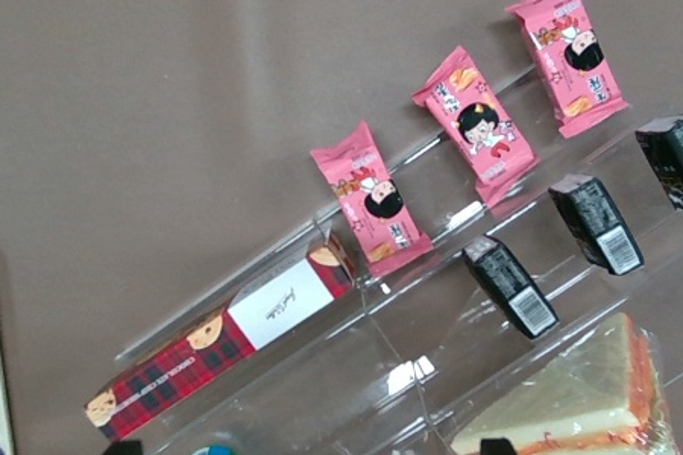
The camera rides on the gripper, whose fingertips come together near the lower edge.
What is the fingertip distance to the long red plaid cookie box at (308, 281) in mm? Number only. 294
